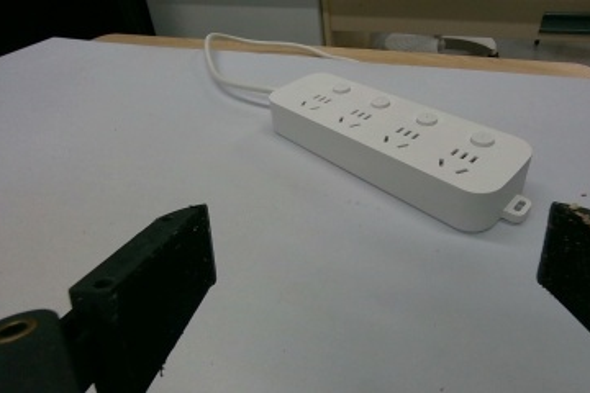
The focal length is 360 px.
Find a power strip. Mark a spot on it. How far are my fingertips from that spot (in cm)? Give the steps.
Where the fingertips would meet: pixel (366, 217), depth ≈ 11.2 cm
Power strip: pixel (402, 148), depth ≈ 23.0 cm
Forward = object depth − fingertip depth = 23.0 − 11.2 = 11.8 cm
Right of the fingertips ≈ 3.2 cm
Down from the fingertips ≈ -3.8 cm
Straight-line distance = √(forward² + right² + down²) = √(11.8² + 3.2² + (-3.8)²) = 12.8 cm
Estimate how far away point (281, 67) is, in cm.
42.9
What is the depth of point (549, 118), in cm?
30.6
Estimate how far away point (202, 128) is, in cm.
32.9
